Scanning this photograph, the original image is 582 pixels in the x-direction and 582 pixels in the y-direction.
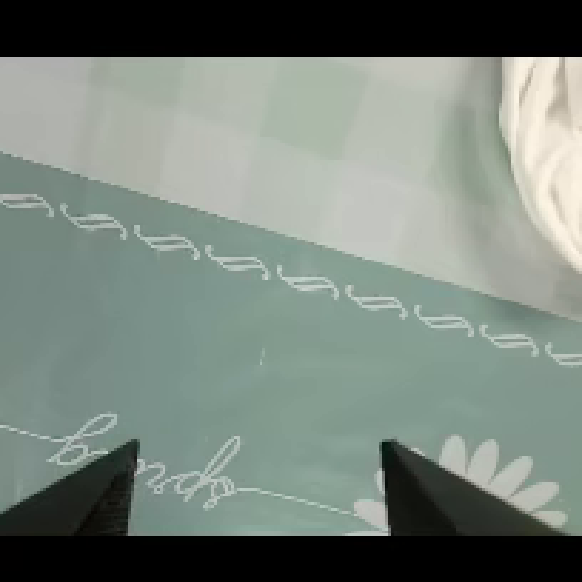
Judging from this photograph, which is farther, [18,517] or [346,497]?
[346,497]

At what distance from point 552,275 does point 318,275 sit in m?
0.115

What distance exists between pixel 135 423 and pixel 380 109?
19.9cm

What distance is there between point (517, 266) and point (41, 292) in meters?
0.237

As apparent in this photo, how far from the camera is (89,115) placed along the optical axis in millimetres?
304

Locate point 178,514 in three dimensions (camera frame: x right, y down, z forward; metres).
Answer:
(-0.062, 0.123, 0.351)

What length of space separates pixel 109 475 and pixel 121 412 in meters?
0.181

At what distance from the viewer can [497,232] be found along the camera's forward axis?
1.069 feet

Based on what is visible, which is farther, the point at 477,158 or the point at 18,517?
the point at 477,158

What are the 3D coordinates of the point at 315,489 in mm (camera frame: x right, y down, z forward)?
(13, 108, 351)

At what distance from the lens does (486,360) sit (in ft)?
1.115

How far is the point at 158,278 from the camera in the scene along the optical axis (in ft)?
1.060

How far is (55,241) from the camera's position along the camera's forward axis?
0.317 m

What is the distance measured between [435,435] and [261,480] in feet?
0.315

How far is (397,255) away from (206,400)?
123mm

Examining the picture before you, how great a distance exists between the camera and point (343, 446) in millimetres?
346

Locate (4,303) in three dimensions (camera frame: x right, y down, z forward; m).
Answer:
(-0.144, 0.006, 0.322)

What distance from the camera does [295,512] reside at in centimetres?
35.3

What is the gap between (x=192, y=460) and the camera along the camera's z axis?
13.56 inches

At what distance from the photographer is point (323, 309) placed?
330mm
